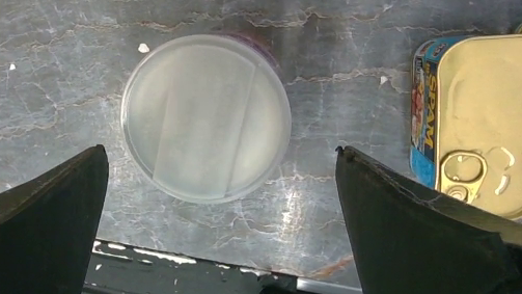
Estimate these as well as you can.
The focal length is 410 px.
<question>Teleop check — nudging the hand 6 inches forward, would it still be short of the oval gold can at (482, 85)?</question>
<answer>Nope.</answer>
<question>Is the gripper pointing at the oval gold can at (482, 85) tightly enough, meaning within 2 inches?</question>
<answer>Nope.</answer>
